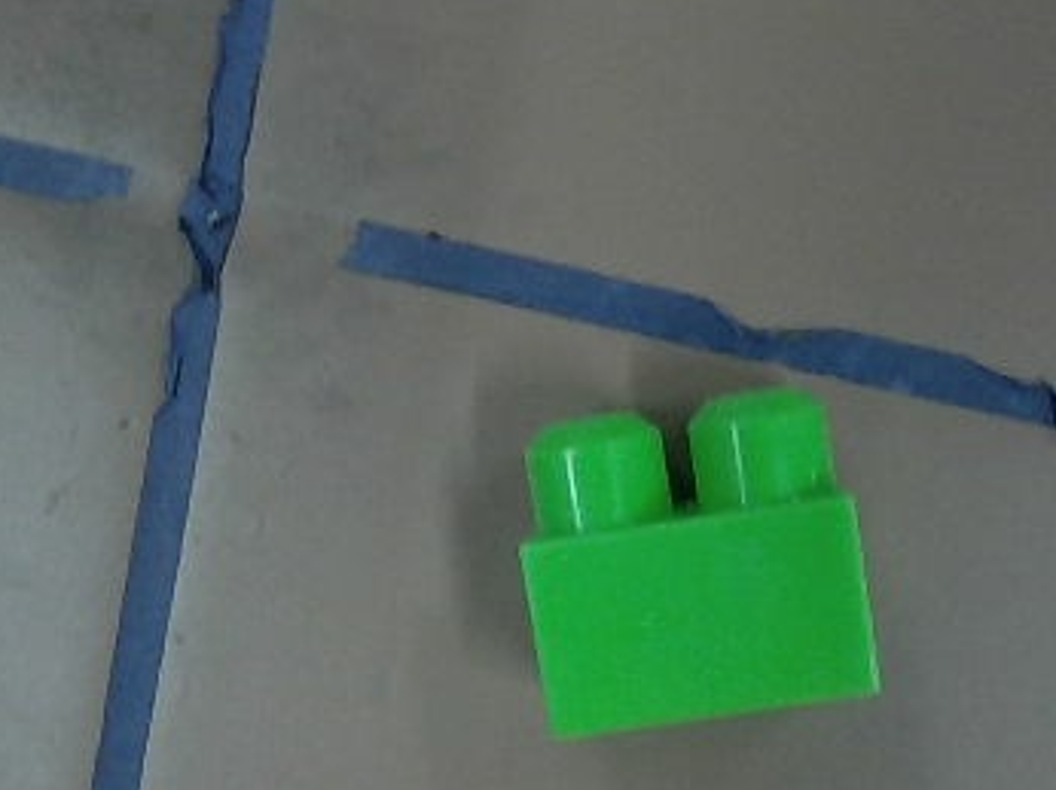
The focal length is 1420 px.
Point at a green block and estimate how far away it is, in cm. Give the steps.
Location: (721, 605)
Edges: (525, 584), (857, 536)
Span in pixels = √((857 − 525)² + (584 − 536)²) = 335 px
Real span ≈ 6.2 cm
Distance = focal length × real span / span in pixels = 1420 × 6.2 / 335 = 26.3 cm
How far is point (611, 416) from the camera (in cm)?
27.7
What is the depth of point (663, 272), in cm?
28.5
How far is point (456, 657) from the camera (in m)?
0.299
